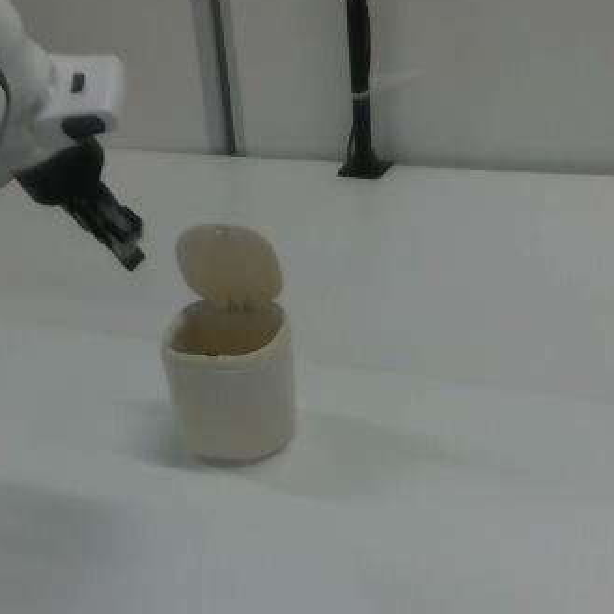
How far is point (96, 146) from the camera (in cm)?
93.8
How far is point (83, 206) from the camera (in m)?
0.963
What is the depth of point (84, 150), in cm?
92.1
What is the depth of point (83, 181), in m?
0.931
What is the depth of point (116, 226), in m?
0.963
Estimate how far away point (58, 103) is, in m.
0.863
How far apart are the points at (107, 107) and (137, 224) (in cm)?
12.5
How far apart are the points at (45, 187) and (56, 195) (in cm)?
1.2
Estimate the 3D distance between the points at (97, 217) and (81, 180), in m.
0.041
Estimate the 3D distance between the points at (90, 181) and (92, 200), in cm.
1.7
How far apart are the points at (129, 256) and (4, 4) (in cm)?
27.7
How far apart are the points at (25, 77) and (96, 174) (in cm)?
11.5
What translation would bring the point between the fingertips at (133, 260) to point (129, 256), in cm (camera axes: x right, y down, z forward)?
-0.2, 0.0, -2.6
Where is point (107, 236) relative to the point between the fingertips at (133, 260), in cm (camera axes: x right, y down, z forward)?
-2.0, -1.4, -5.7
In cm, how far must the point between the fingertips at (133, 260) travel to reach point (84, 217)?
9.8
